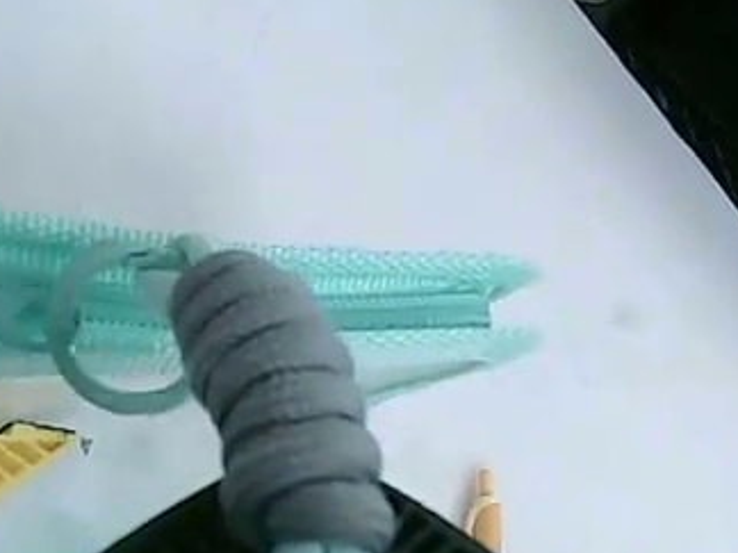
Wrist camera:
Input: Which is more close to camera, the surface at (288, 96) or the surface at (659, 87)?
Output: the surface at (288, 96)
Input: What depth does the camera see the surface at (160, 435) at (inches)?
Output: 13.9 inches
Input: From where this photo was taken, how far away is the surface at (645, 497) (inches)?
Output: 16.5 inches
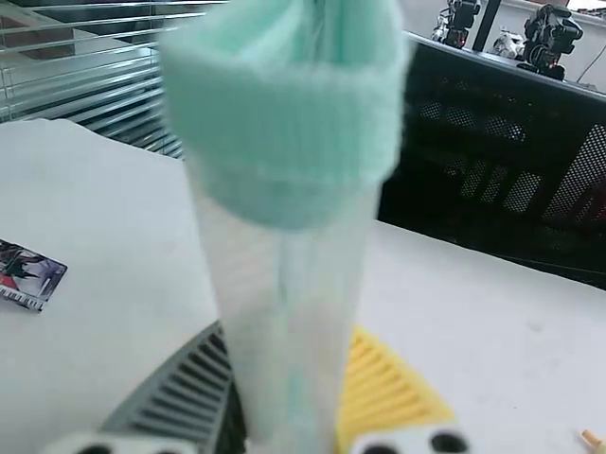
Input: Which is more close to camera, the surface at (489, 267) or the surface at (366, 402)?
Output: the surface at (366, 402)
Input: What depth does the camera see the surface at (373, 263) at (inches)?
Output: 17.0 inches
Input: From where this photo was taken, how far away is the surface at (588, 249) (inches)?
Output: 23.1 inches
